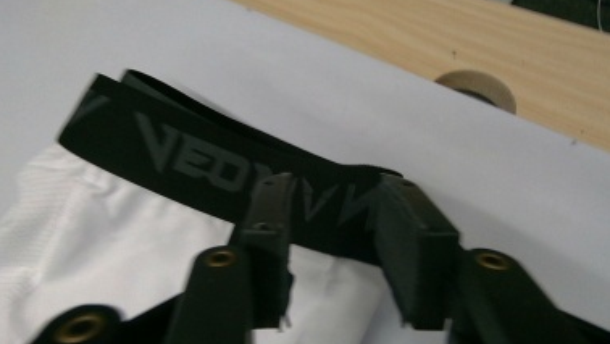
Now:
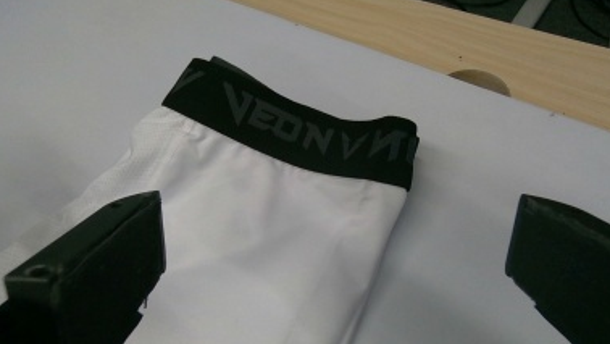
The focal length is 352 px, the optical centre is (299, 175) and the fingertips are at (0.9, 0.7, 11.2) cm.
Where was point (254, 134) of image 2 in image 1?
[182, 185]
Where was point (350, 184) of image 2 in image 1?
[315, 259]
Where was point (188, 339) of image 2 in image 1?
out of view
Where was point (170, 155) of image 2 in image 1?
[68, 216]
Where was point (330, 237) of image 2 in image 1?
[289, 331]
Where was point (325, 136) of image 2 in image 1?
[280, 184]
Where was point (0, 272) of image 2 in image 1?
out of view
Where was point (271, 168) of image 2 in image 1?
[210, 230]
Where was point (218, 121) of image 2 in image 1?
[132, 169]
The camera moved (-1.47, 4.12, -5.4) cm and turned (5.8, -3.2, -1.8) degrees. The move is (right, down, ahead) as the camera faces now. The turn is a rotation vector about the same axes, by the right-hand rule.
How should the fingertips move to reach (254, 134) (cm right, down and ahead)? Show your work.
Match in image 1: (182, 185)
Lens distortion: small
With the camera's turn undone = (182, 185) rotated by (-5.8, 3.2, 1.8) degrees = (202, 217)
Shift in y = 217 - 134 = 83 px
Pixels from centre = 217 - 175 = 42 px
Depth = (focal length * move down - pixels from centre * move ahead) / shift = (352 * 4.12 - 42 * (-5.4)) / 83 = (1450.24 - (-226.8)) / 83 = 1677.04 / 83 = 20.2 cm
Right of the camera = (x - centre x) * depth / focal length = (254 - 299) * 20.2 / 352 = -2.6 cm
Down from the camera = (y - centre y) * depth / focal length = (134 - 175) * 20.2 / 352 = -2.4 cm
Offset = (right, down, depth) - fingertips = (-2.6, -2.4, 20.2) - (0.9, 0.7, 11.2) = (-3.5, -3.1, 9.0) cm
Between the fingers? no
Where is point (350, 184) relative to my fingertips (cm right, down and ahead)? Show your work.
Match in image 1: (315, 259)
Lens distortion: small
With the camera's turn undone = (315, 259) rotated by (-5.8, 3.2, 1.8) degrees = (332, 299)
Shift in y = 299 - 184 = 115 px
Pixels from centre = 299 - 175 = 124 px
Depth = (focal length * move down - pixels from centre * move ahead) / shift = (352 * 4.12 - 124 * (-5.4)) / 115 = (1450.24 - (-669.6)) / 115 = 2119.84 / 115 = 18.4 cm
Right of the camera = (x - centre x) * depth / focal length = (350 - 299) * 18.4 / 352 = 2.7 cm
Down from the camera = (y - centre y) * depth / focal length = (184 - 175) * 18.4 / 352 = 0.5 cm
Offset = (right, down, depth) - fingertips = (2.7, 0.5, 18.4) - (0.9, 0.7, 11.2) = (1.8, -0.2, 7.2) cm
Between the fingers? no
